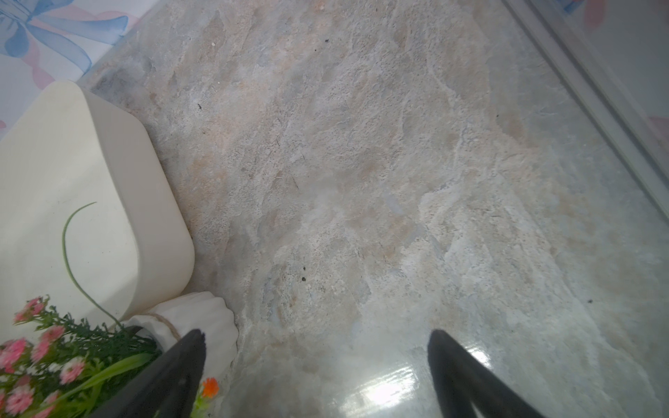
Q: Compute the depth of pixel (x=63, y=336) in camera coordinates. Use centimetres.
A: around 16.2 centimetres
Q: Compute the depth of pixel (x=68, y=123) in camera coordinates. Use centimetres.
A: around 29.3 centimetres
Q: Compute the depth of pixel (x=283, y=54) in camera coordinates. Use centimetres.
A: around 28.3 centimetres
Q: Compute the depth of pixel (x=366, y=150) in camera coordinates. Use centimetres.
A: around 24.7 centimetres
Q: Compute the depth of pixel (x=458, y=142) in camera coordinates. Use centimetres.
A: around 22.4 centimetres
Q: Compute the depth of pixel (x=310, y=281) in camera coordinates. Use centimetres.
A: around 25.3 centimetres
